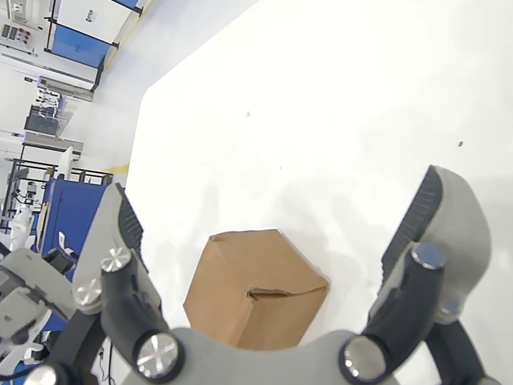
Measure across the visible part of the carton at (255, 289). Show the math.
Real size: about 11.2 cm
Edge pixels: (198, 261), (313, 318)
Size in pixels = sqrt((313 - 198)^2 + (318 - 261)^2) = 128 px
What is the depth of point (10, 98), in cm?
522.5
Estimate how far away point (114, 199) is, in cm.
10.3
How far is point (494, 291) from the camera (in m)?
0.159
